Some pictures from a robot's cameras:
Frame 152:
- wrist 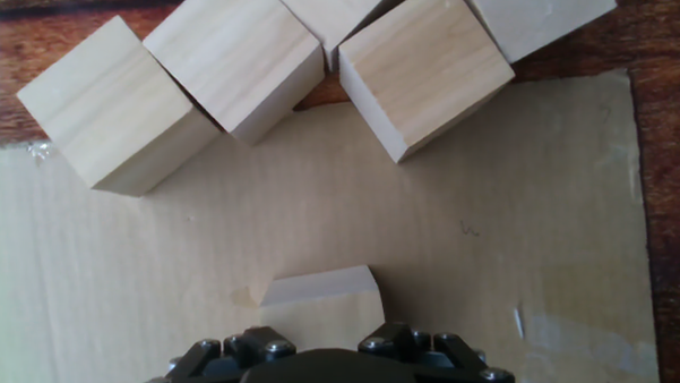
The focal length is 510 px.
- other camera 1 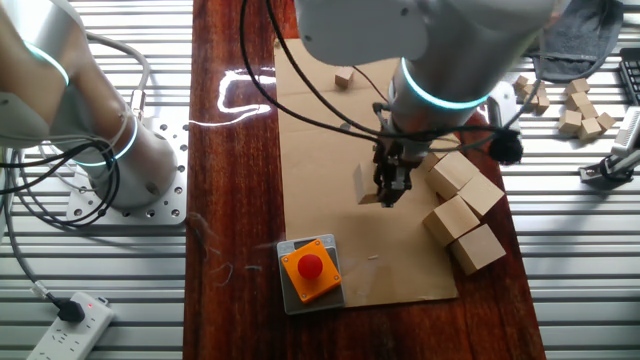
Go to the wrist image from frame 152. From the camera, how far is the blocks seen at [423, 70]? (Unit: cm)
24
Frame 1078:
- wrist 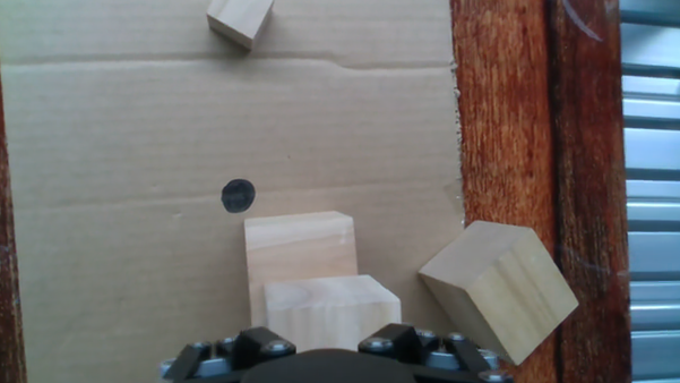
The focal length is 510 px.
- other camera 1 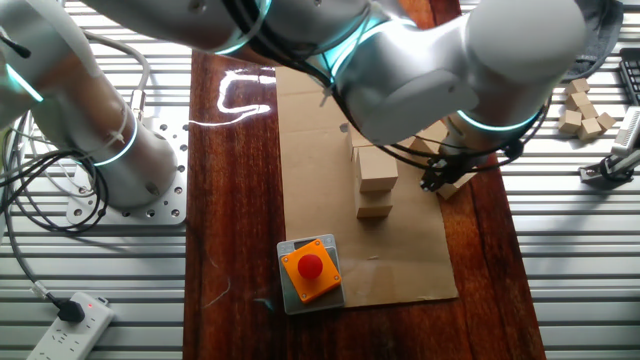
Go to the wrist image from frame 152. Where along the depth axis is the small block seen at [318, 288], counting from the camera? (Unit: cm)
25
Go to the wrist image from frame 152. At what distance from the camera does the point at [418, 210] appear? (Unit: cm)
30
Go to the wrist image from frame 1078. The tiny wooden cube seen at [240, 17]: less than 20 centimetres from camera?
No.
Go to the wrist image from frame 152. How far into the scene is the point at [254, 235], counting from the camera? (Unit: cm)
30
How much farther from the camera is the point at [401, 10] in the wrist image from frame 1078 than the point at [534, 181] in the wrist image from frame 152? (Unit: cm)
5
